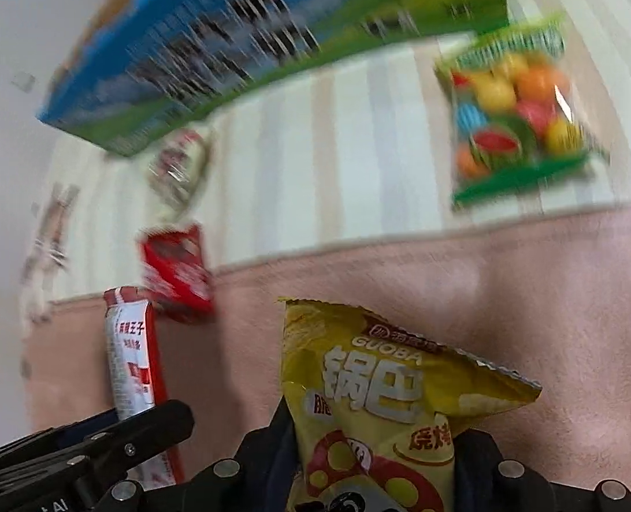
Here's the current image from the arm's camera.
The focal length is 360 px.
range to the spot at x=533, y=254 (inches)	6.2
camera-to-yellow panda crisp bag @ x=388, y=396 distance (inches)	3.6
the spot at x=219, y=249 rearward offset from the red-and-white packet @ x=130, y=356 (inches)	2.7
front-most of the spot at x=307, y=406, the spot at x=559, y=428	spot at x=307, y=406
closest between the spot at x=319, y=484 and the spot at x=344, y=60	spot at x=319, y=484
